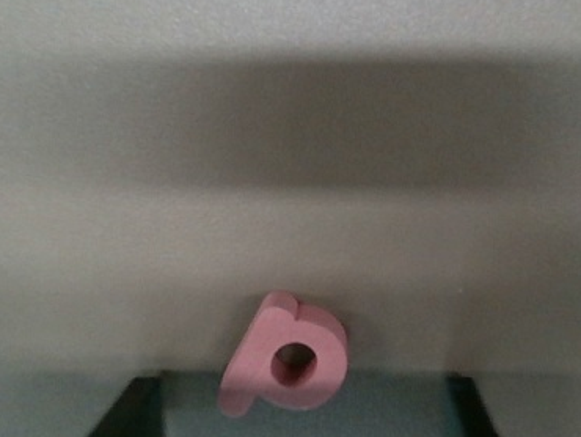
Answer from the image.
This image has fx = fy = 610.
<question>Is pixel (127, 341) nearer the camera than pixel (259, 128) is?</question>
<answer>nope</answer>
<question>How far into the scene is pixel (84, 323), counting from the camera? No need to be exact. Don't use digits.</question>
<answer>fifteen centimetres</answer>
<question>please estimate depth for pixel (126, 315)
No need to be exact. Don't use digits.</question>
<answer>fifteen centimetres</answer>
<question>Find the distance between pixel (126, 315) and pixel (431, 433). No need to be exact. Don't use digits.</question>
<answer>eight centimetres</answer>
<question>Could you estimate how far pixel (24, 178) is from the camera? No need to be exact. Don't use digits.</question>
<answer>fourteen centimetres</answer>
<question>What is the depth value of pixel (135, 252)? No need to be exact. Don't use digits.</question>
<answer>fifteen centimetres</answer>
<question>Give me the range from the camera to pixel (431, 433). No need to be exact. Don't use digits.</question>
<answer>sixteen centimetres</answer>
